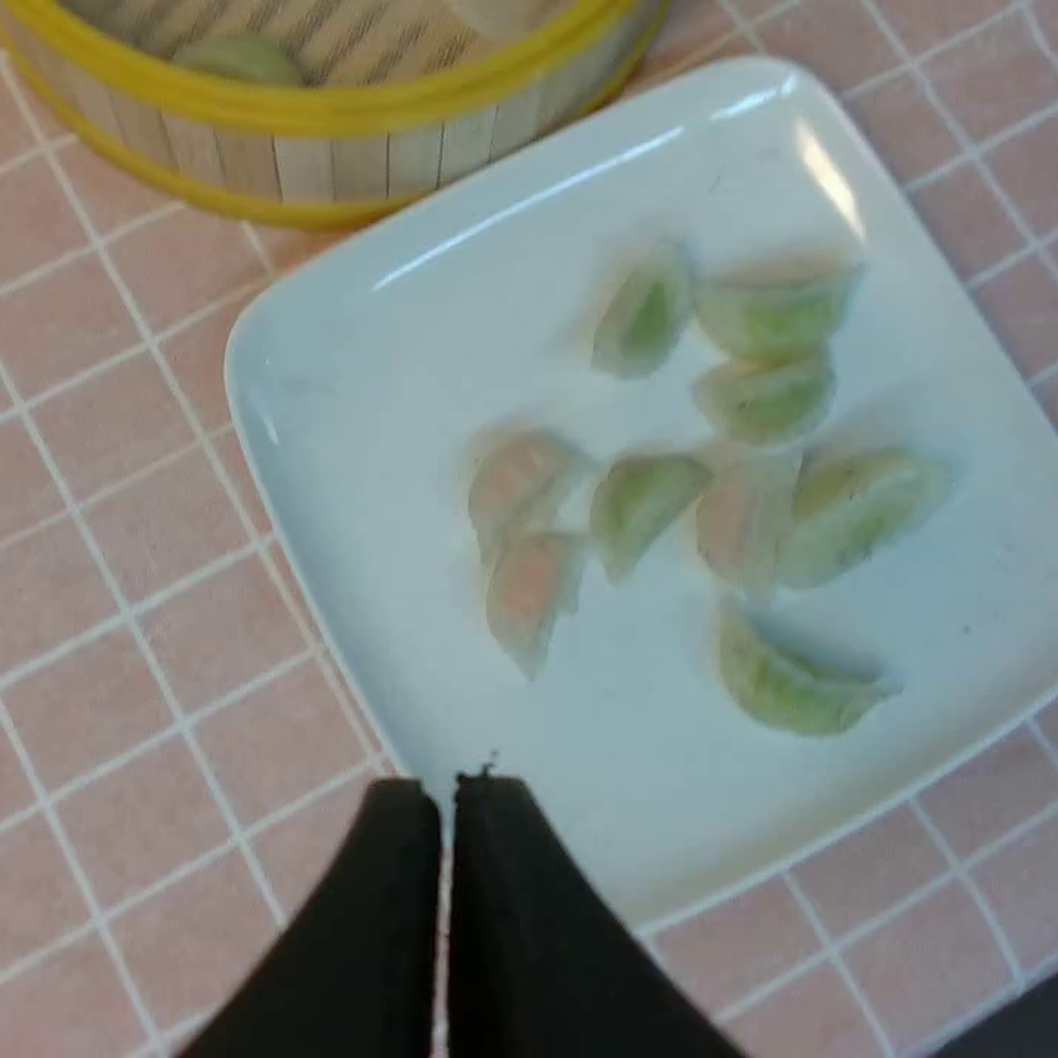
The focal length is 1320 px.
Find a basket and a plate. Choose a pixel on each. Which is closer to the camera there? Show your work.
Basket: at (431, 100), depth ≈ 39.4 cm
Plate: at (410, 350), depth ≈ 43.9 cm
Compare the depths: 39.4 < 43.9
Closer: basket
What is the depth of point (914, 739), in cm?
41.7
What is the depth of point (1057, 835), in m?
0.418
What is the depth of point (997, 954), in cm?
40.8
